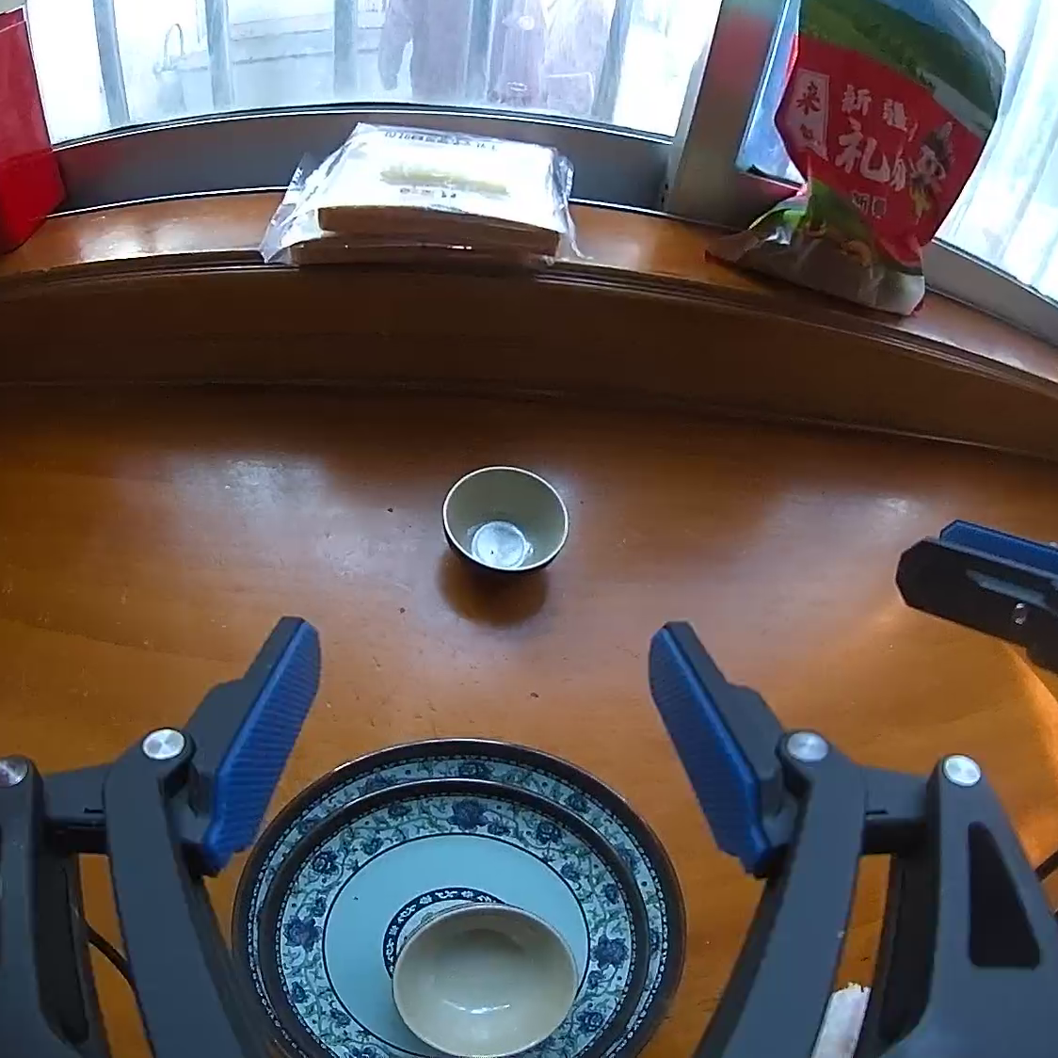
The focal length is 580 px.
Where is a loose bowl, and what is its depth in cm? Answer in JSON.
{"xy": [505, 520], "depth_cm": 30.2}
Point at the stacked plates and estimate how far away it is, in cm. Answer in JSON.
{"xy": [458, 889], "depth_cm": 18.3}
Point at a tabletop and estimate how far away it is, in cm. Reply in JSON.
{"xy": [129, 551], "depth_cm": 27.7}
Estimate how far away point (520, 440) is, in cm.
35.3
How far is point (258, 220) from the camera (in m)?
0.33
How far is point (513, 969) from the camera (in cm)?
15.2
